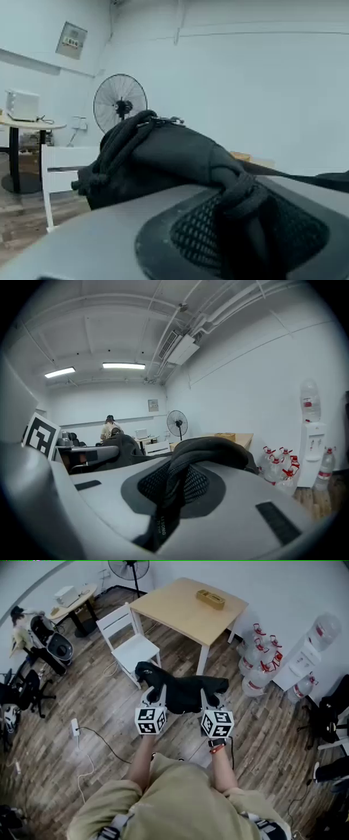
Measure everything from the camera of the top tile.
### Does the gap between the lens and the spot at pixel (220, 112) exceed 90 centimeters?
yes

### Report the point-to-point distance between the spot at pixel (346, 63) and the spot at pixel (220, 112).
about 152 centimeters

### Let me know the depth of the spot at pixel (176, 168).
about 12 centimeters

### How far does the spot at pixel (346, 63) lie from the point of view of this shot?
about 105 centimeters

### Please report the distance between the lens and the spot at pixel (323, 97).
about 126 centimeters

### Next: the spot at pixel (144, 2) or the spot at pixel (230, 79), which is closer to the camera?
the spot at pixel (230, 79)

